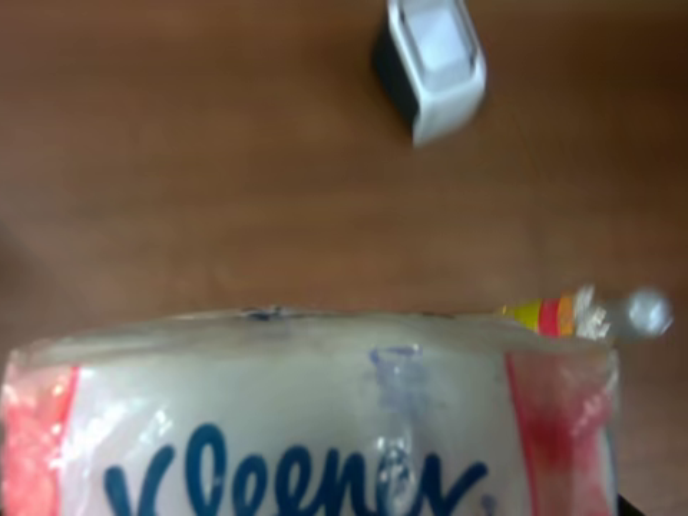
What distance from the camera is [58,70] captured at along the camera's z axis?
0.440 metres

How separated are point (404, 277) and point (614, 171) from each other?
1.036ft

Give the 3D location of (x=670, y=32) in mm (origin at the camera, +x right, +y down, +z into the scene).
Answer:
(472, -327, 680)

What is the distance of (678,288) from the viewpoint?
533 millimetres

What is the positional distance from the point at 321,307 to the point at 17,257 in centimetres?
26.1

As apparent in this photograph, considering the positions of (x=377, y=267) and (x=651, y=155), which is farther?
(x=651, y=155)

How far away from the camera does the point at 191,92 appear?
0.467 m

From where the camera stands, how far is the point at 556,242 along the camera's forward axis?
514 millimetres

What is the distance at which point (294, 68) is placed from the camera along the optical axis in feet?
1.659

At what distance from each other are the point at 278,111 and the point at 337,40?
12.2 centimetres

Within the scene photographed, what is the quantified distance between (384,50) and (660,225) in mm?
385

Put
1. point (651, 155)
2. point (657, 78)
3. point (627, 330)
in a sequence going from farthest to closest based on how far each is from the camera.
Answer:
point (657, 78) > point (651, 155) > point (627, 330)

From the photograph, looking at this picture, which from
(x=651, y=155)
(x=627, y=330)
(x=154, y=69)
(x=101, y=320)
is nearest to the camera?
(x=627, y=330)

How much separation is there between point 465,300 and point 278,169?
22.6 centimetres

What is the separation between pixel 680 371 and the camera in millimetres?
498

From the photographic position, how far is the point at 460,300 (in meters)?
0.464

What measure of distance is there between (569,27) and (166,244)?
0.592 m

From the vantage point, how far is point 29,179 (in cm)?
40.2

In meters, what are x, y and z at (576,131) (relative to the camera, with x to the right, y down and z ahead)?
(0.286, -0.156, 0.575)

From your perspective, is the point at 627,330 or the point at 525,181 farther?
the point at 525,181

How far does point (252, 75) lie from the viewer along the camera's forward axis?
1.607 feet

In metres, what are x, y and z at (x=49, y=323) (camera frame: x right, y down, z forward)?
(-0.240, 0.053, 0.370)

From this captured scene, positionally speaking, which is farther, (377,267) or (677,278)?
(677,278)
